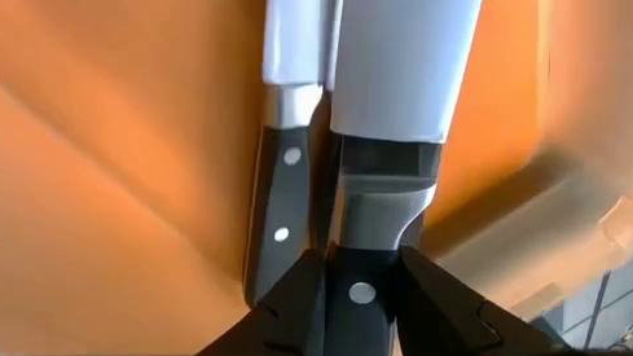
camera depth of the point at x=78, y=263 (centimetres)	15.9
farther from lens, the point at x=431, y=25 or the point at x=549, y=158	point at x=549, y=158
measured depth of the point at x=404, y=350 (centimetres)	8.8
